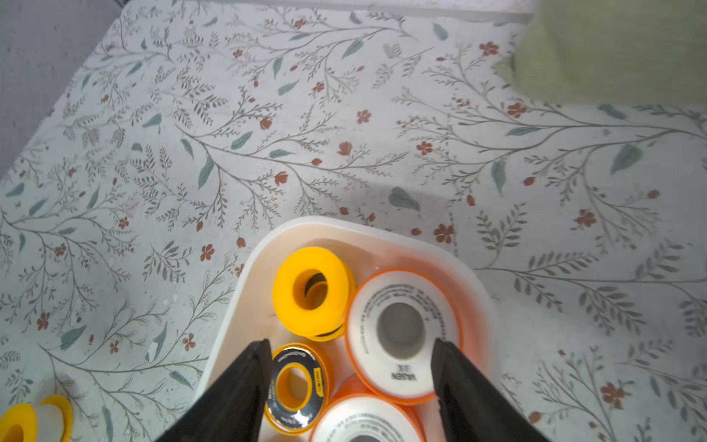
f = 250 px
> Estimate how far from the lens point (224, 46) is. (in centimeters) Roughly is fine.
35
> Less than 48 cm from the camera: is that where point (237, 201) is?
Yes
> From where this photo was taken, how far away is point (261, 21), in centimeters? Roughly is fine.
35
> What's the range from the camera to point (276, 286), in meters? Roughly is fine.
0.19
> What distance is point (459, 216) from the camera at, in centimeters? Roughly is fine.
22
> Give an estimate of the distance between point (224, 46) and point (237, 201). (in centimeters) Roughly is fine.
23
